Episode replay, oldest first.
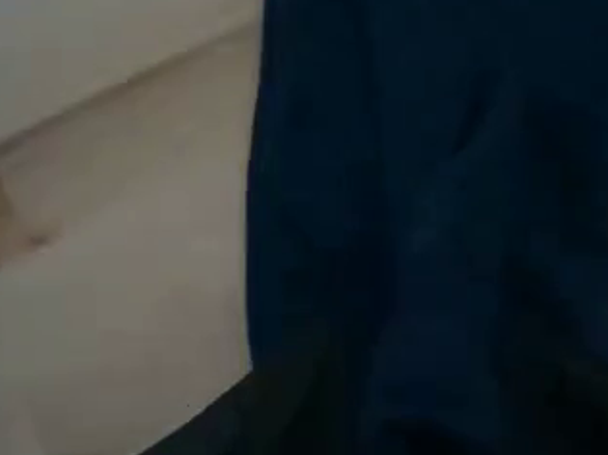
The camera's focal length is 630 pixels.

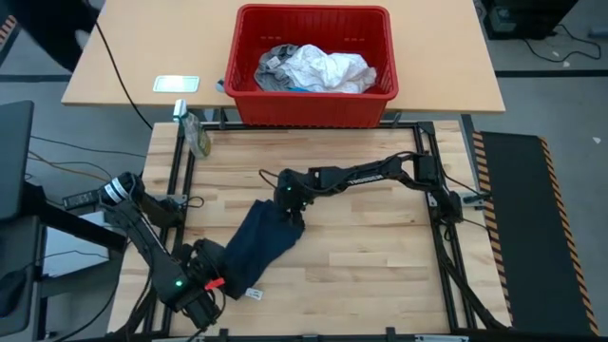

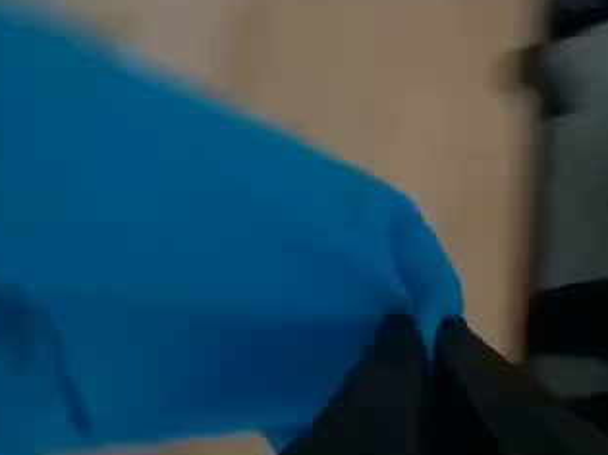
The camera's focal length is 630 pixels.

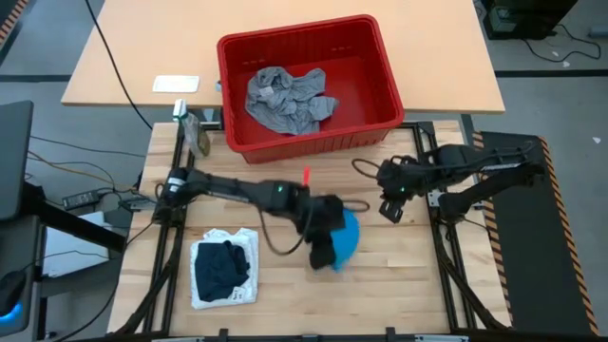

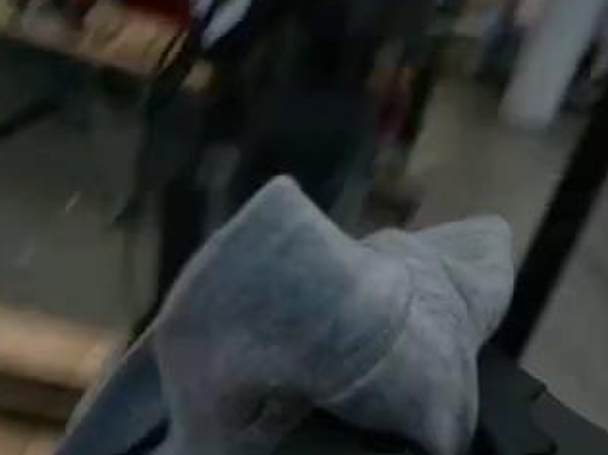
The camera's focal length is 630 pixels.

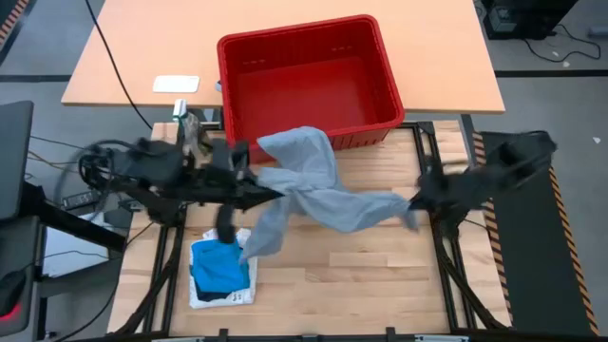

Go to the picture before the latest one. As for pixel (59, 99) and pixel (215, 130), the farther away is pixel (59, 99).
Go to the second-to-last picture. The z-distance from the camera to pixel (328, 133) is thirty-nine centimetres.
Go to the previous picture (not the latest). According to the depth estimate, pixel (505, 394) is seven centimetres from the camera.
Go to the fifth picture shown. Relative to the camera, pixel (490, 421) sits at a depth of seven centimetres.
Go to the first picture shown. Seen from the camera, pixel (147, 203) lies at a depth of twenty-six centimetres.
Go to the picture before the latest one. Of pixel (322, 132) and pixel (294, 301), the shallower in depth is pixel (294, 301).
